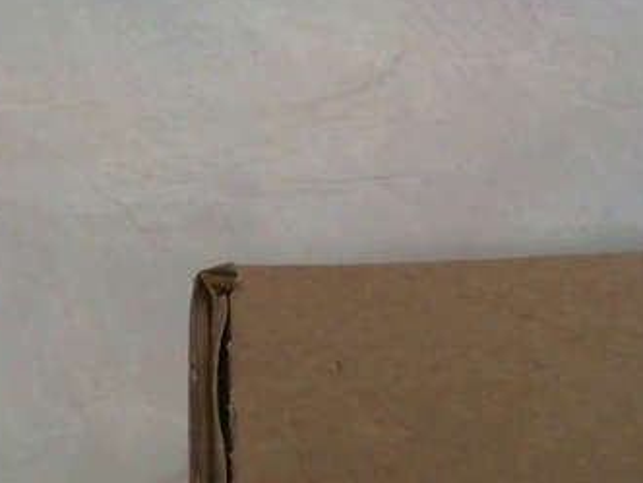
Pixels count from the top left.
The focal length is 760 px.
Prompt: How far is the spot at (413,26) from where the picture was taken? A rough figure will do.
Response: 0.37 m

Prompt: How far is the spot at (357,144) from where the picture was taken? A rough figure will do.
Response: 0.32 m

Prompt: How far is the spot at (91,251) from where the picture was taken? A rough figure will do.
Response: 0.27 m

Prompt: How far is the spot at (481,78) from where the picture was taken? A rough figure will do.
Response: 0.35 m

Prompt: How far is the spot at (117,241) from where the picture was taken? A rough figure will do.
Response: 0.28 m

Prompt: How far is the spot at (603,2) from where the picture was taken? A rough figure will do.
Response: 0.39 m

